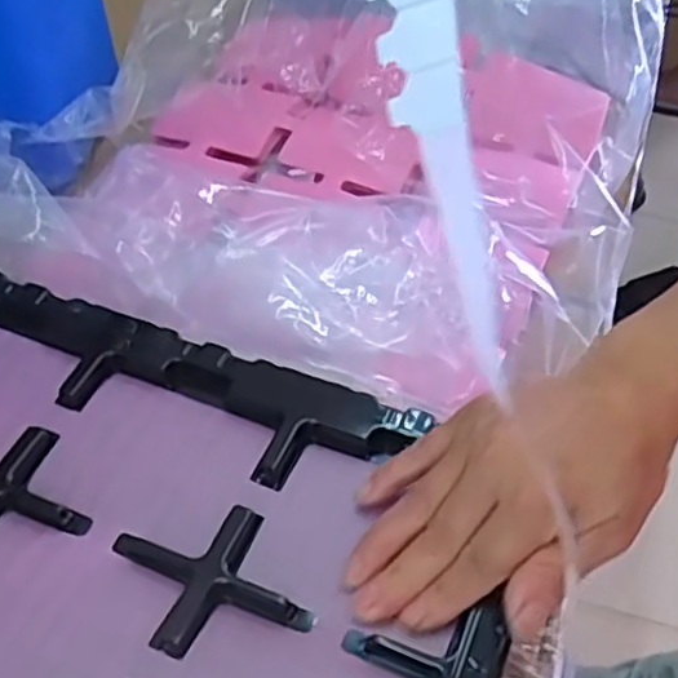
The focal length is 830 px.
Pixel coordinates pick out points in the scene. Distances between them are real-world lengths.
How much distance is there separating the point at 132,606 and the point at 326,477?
0.096m

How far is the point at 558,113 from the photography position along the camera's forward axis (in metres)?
0.582

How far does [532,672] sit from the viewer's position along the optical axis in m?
0.352

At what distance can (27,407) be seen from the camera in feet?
1.284

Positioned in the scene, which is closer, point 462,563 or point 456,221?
point 456,221

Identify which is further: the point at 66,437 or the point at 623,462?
the point at 66,437

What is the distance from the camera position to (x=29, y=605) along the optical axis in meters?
0.328

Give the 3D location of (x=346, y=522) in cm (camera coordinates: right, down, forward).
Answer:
(0.3, 7.8, 35.0)

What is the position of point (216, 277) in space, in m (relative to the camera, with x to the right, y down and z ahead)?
(-0.064, -0.032, 0.435)

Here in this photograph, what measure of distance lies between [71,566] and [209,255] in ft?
0.569

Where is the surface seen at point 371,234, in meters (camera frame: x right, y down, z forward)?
(0.017, -0.054, 0.428)

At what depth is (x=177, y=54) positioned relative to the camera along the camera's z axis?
0.574 metres

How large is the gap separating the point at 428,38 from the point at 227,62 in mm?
347

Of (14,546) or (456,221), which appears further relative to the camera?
(14,546)

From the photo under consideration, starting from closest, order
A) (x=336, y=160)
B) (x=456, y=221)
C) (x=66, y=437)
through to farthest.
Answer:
(x=456, y=221) < (x=66, y=437) < (x=336, y=160)

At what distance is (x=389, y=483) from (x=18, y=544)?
15.5cm

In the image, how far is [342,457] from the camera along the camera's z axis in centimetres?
37.1

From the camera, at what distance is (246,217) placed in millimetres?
440

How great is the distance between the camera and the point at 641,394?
31.5 centimetres

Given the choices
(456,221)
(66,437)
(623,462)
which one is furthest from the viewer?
(66,437)

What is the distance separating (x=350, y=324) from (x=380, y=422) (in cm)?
5.8

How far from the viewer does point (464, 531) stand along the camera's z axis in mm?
308

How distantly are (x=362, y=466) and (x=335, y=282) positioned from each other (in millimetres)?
97
